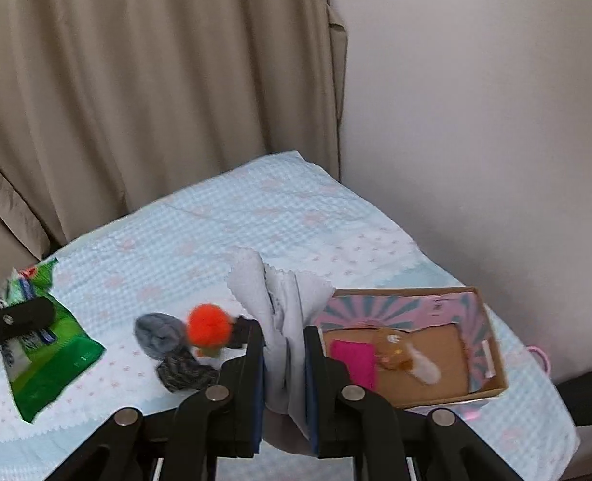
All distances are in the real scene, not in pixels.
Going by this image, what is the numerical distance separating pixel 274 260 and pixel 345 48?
25.35 inches

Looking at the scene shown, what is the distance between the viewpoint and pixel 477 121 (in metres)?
0.48

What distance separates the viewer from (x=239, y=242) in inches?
25.59

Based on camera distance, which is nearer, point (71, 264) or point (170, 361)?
point (170, 361)

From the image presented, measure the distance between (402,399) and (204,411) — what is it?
0.40 metres

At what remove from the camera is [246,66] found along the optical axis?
0.75 metres

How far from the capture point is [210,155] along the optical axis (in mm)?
876

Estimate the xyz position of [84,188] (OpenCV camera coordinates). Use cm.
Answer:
(-64.1, -17.4, 72.3)

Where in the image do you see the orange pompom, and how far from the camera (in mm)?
(209, 323), 434 mm

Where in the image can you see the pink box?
(481, 318)

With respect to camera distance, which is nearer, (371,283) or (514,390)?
(514,390)

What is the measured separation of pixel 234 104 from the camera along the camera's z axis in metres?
0.82

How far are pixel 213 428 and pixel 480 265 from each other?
2.338 ft

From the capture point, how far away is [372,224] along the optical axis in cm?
65.7

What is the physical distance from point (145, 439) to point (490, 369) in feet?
1.33

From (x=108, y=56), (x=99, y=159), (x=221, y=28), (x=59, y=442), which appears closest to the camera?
(x=59, y=442)

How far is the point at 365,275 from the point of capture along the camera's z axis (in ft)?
1.80

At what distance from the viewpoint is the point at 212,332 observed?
43.1cm

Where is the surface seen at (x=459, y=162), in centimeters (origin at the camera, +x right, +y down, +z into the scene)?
(36.3, -17.9, 56.7)
